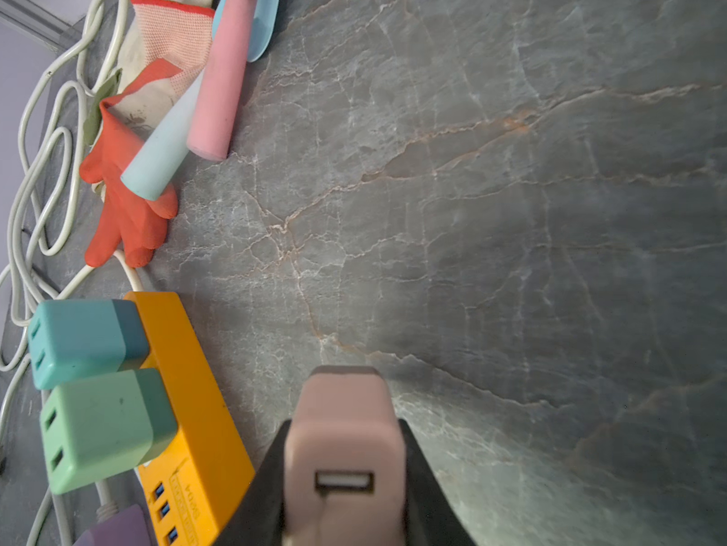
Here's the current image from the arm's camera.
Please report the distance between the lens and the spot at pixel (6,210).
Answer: 442 millimetres
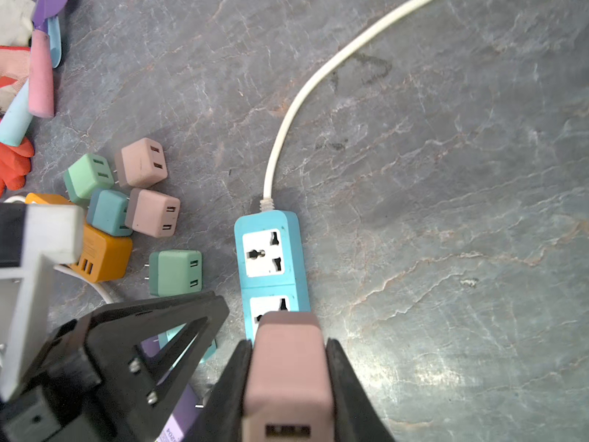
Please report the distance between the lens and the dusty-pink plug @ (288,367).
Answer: 76 millimetres
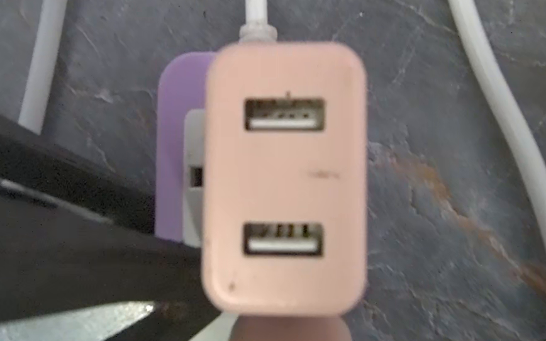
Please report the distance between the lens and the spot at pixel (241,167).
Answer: 66 millimetres
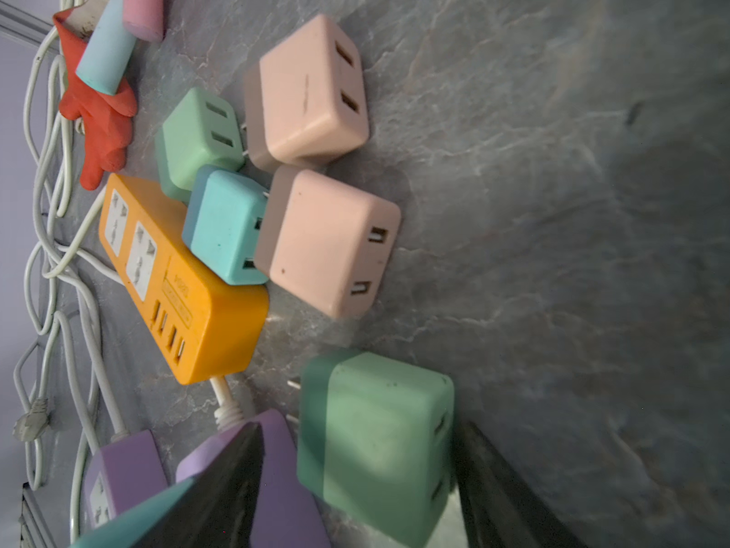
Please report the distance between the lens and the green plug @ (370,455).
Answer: 89 millimetres
